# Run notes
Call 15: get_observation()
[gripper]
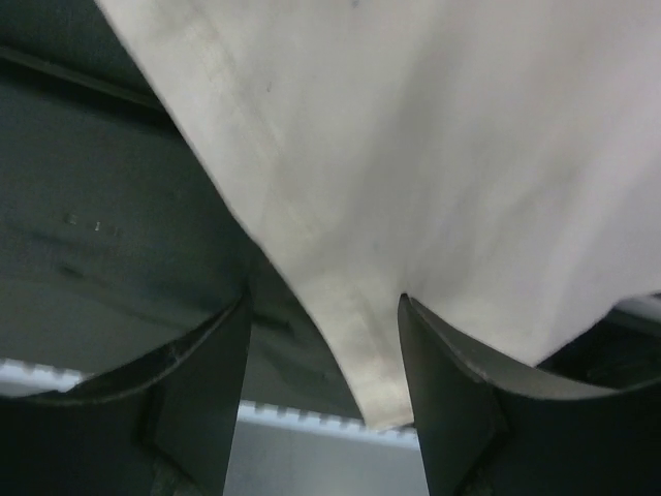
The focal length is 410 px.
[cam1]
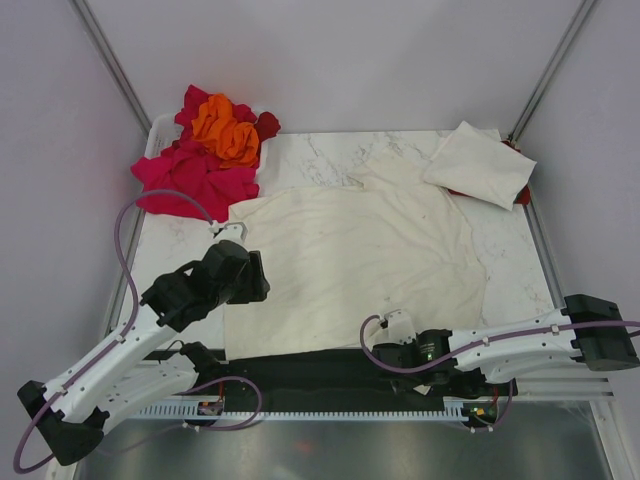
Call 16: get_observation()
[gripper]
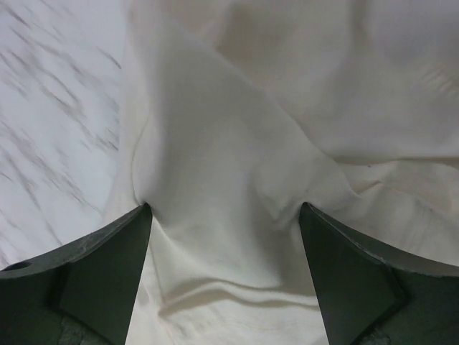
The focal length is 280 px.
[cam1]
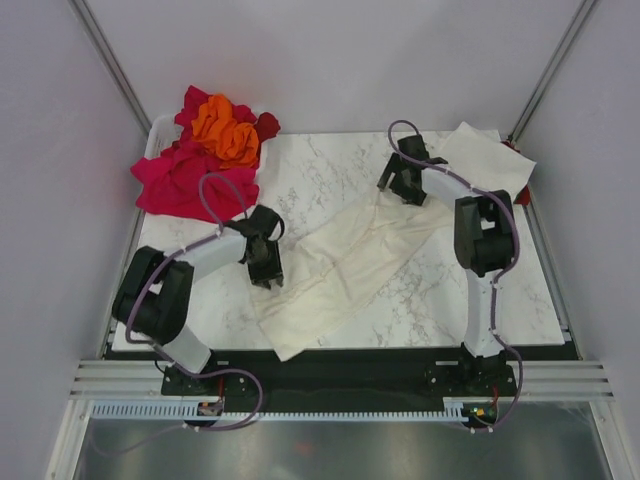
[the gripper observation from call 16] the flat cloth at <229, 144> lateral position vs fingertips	right 3 millimeters
